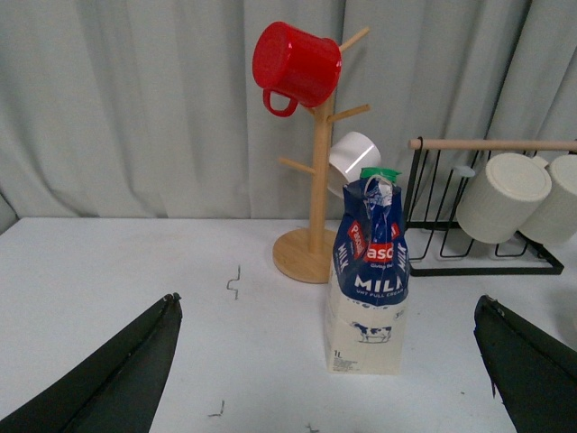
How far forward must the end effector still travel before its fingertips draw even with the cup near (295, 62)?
11.6 inches
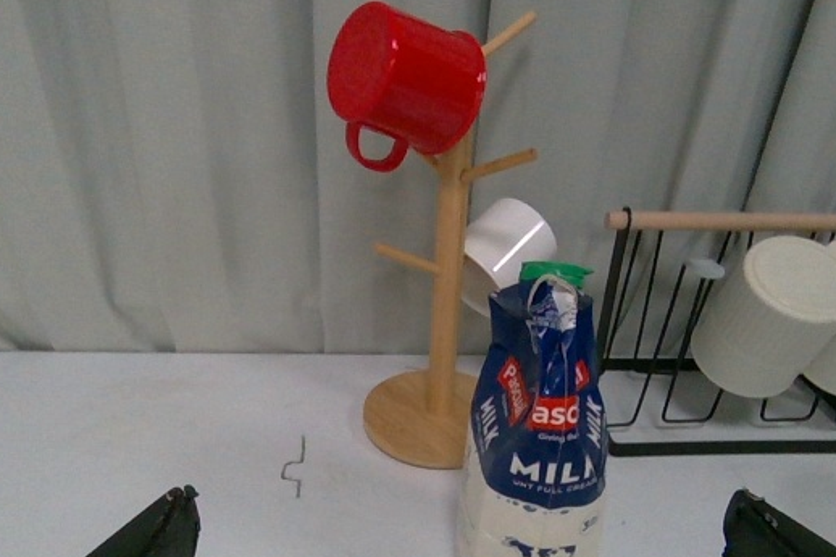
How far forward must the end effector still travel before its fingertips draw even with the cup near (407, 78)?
11.7 inches
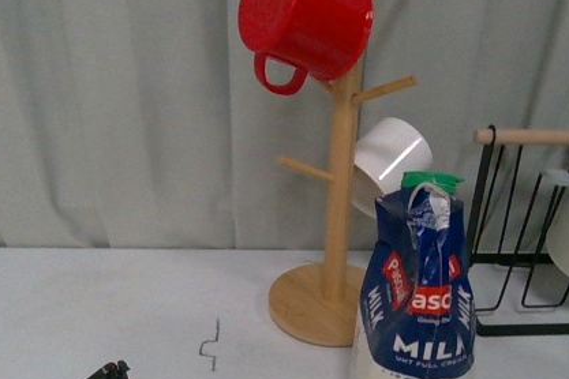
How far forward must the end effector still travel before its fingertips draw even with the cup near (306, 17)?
11.7 inches
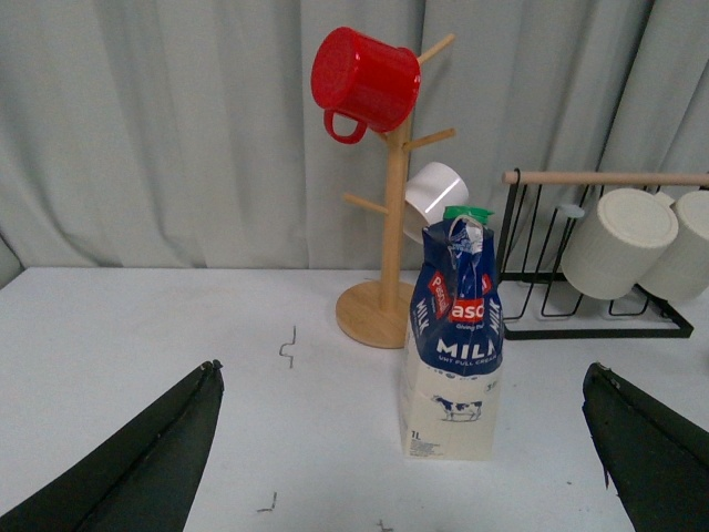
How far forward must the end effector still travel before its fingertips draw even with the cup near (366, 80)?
11.7 inches
